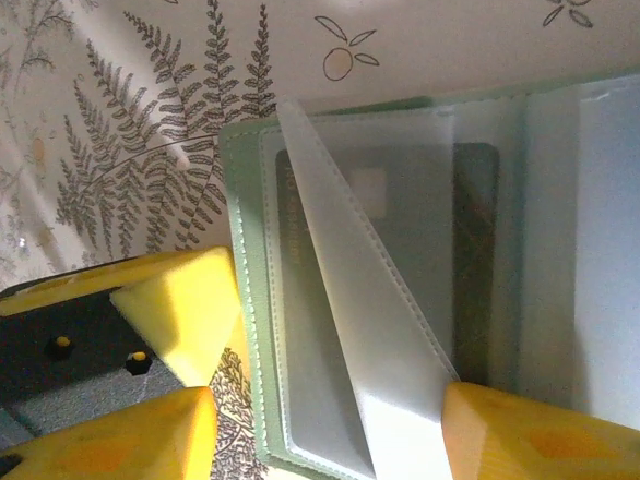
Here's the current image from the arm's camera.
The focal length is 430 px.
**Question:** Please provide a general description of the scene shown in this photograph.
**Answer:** An open green holder with translucent plastic sleeves lies on a pale patterned surface, with a dark card visible inside one sleeve. A translucent flap is lifted diagonally across the card. Yellow gripper fingers enter from the bottom of the view, and a black and yellow part is visible at the left.

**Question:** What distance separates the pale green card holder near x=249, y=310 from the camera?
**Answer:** 12.7 cm.

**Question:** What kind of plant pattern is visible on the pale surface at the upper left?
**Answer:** The surface bears a dark pattern of fern-like fronds.

